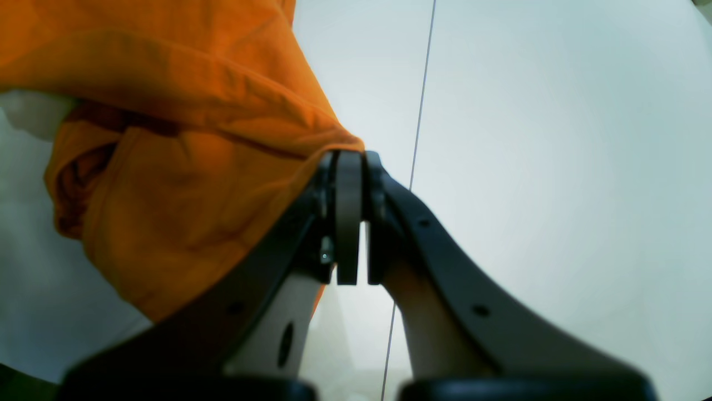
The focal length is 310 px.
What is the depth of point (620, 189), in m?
0.273
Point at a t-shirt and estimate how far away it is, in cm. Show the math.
Location: (167, 167)
Opposite edges: (44, 177), (303, 53)
Span in the image = sqrt((303 - 44)**2 + (177 - 53)**2) = 287 px
Real span ~ 16.4 cm
Depth = focal length * real span / span in the image = 310 * 16.4 / 287 = 17.7 cm
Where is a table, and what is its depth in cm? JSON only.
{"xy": [555, 167], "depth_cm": 26.2}
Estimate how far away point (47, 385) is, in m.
0.193
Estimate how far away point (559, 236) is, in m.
0.260
